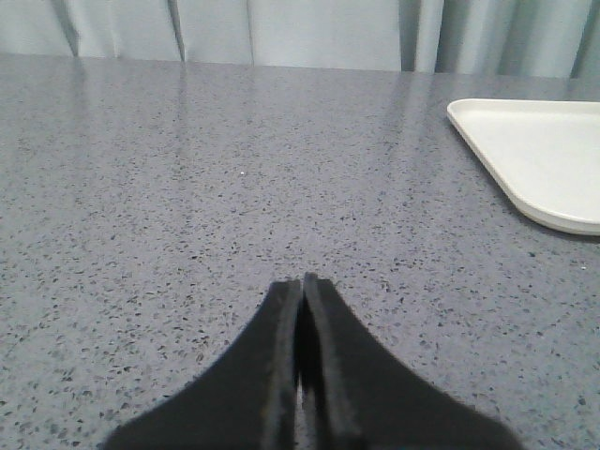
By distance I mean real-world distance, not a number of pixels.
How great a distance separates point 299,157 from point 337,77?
23.9cm

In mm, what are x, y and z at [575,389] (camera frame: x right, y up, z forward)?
(99, -67, 168)

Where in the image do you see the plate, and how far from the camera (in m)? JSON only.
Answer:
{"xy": [539, 155], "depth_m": 0.353}

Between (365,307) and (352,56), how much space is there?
0.443 meters

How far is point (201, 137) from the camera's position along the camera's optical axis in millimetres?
368

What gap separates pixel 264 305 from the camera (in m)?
0.103

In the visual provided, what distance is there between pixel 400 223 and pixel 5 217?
0.221 m

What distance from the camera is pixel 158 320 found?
0.192m

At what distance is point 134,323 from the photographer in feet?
0.622

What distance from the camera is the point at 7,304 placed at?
19.7cm

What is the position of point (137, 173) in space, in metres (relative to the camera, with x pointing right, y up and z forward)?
(-0.109, 0.020, 0.308)

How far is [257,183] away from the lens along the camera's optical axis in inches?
11.88

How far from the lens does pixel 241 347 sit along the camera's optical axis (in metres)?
0.083

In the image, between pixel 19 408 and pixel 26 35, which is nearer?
pixel 19 408

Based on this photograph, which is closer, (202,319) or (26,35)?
(202,319)

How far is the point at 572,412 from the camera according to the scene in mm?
159

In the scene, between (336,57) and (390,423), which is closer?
(390,423)

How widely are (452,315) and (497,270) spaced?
0.150 ft
